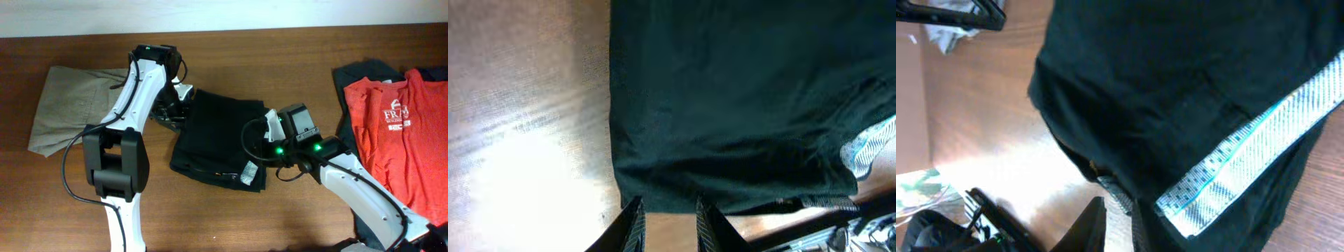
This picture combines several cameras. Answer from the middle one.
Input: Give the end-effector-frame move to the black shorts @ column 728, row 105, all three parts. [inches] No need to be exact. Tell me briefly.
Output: 2 inches right, 0 inches up and 3 inches forward in the gripper frame.
